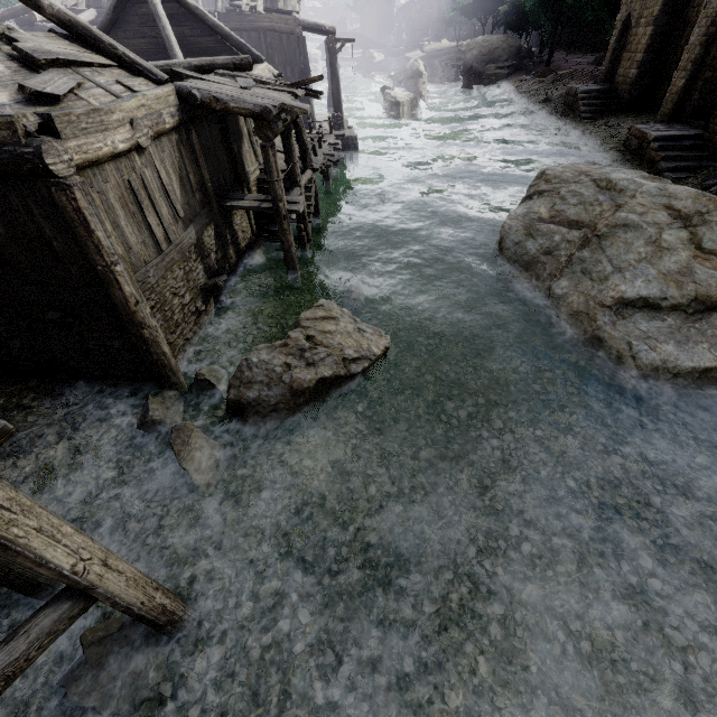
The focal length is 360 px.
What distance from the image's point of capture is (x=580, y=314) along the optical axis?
949 cm

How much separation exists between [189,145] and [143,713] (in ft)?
39.0

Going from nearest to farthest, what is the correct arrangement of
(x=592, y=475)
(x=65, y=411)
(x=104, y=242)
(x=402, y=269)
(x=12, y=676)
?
(x=12, y=676) < (x=104, y=242) < (x=592, y=475) < (x=65, y=411) < (x=402, y=269)

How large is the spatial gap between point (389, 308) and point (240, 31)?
22335 mm

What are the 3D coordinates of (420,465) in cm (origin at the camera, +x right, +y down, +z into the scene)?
(131, 225, 755)

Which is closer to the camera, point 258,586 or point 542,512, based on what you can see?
point 258,586

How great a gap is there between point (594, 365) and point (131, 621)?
35.3 ft

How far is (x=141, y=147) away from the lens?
785 cm

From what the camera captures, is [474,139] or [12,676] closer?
[12,676]

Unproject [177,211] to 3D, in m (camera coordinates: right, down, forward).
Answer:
(-4.57, -3.72, 9.06)

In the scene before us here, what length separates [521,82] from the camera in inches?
1496

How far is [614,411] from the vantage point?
8297 mm

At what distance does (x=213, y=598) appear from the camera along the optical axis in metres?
5.82

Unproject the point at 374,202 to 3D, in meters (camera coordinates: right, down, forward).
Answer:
(0.82, -7.87, 18.05)

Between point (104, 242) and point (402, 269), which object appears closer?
point (104, 242)

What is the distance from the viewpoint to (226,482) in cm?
729

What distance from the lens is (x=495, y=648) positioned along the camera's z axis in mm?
5305

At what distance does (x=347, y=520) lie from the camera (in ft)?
22.1

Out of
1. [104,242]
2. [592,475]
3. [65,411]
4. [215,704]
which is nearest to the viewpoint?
[215,704]

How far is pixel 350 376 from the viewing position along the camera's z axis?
27.2 ft

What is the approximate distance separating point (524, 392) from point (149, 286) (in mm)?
9227

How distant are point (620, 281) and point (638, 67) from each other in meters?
24.4

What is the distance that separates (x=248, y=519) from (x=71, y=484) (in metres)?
3.65
